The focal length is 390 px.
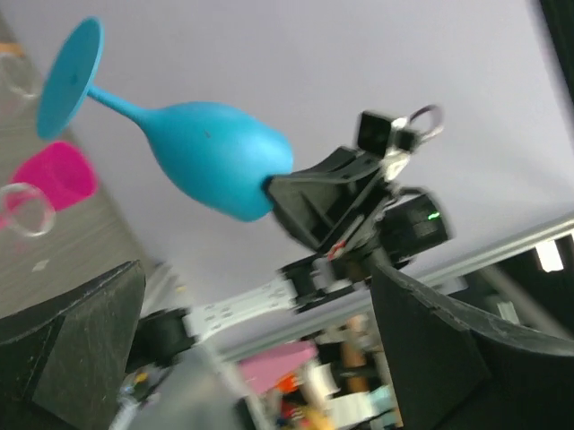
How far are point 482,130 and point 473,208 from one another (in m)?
0.17

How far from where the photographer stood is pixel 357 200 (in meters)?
0.35

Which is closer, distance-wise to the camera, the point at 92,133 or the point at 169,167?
the point at 169,167

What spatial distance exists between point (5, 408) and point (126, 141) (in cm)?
85.6

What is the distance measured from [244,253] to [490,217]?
1.803 feet

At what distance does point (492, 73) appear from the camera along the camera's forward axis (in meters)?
0.78

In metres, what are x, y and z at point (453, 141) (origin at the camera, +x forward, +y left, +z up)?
(0.820, -0.341, 0.153)

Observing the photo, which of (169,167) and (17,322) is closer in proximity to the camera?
(17,322)

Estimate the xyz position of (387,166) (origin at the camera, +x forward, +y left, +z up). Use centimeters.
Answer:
(38.5, -9.7, 4.8)

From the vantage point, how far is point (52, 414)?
0.08m

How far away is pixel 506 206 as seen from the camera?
859 mm

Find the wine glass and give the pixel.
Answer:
(214, 157)

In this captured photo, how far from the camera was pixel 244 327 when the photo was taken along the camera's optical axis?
37.68 inches

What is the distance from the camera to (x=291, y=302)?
681mm

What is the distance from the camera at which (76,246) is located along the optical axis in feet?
2.20

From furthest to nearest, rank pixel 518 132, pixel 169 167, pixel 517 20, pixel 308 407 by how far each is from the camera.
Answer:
pixel 308 407 → pixel 518 132 → pixel 517 20 → pixel 169 167

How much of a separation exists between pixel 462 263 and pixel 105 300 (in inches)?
35.37

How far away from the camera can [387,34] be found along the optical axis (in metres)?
0.76
